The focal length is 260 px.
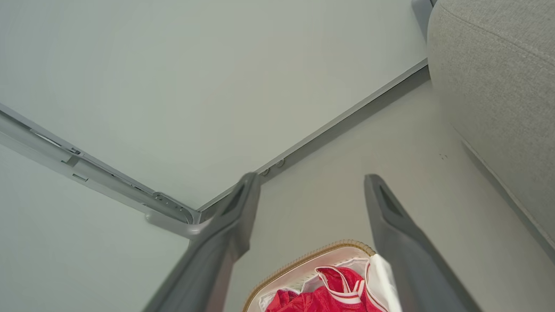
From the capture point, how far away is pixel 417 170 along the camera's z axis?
572 mm

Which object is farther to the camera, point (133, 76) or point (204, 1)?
point (133, 76)

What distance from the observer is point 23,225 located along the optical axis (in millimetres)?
592

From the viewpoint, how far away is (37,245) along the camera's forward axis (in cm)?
59.2

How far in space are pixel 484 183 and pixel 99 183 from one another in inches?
37.31

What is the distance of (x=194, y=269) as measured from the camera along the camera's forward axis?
0.069m

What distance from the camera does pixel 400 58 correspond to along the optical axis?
0.651 meters

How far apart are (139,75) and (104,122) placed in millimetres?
192

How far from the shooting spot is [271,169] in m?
0.983

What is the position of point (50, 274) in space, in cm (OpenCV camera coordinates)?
(-48.6, 25.5, 58.2)

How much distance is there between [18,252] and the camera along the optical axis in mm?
561

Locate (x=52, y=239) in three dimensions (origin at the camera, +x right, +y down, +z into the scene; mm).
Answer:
(-508, 191, 620)

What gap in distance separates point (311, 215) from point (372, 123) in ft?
1.071

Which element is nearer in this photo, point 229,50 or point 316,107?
point 229,50

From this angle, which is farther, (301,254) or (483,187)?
(301,254)

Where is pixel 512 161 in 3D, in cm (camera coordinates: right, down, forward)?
(25.3, 0.5, 25.6)

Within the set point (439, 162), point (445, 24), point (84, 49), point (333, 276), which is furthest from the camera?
point (84, 49)

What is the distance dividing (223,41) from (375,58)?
1.238 feet

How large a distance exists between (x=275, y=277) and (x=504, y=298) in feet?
1.208

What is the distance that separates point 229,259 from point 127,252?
2.607 feet

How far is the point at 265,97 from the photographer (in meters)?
0.719

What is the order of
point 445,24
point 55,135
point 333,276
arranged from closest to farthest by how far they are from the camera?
point 445,24
point 333,276
point 55,135

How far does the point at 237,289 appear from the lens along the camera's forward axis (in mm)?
747
